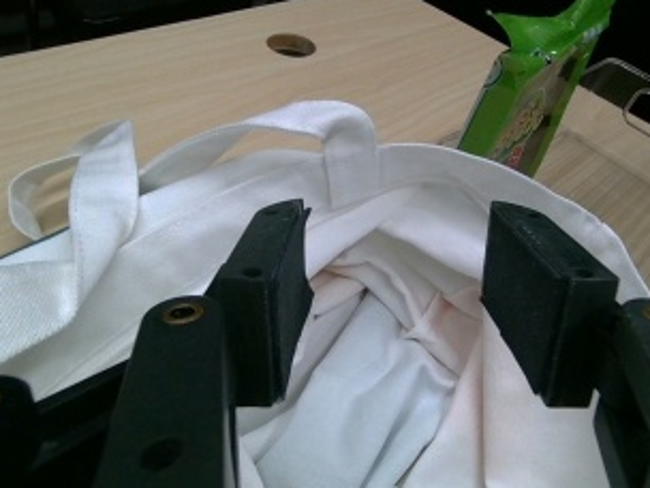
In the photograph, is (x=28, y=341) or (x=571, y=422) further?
(x=571, y=422)

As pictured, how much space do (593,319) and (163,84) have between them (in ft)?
1.265

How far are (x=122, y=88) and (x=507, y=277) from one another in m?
0.365

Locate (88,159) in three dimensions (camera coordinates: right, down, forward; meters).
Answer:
(-0.101, -0.036, 0.207)

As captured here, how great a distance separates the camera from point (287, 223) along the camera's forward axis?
10.1 centimetres

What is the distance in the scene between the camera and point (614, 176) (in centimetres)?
39.5

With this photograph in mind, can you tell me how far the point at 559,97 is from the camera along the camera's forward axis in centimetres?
27.2

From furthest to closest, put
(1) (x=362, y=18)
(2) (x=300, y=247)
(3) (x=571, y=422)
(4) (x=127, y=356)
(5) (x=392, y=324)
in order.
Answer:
(1) (x=362, y=18) > (5) (x=392, y=324) > (3) (x=571, y=422) > (4) (x=127, y=356) > (2) (x=300, y=247)

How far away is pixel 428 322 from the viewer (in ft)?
0.795

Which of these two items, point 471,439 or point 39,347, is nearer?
point 39,347

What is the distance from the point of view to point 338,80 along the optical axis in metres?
0.434

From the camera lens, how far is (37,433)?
0.216 feet

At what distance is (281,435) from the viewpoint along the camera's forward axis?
196 millimetres

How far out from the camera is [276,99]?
15.66 inches

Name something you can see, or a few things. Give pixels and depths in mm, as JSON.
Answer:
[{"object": "white cloth tote bag", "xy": [394, 412], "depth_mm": 207}]

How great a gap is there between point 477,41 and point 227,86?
12.89 inches

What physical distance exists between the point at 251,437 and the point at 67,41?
975 millimetres

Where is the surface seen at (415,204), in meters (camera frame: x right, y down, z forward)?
(0.044, -0.019, 0.220)
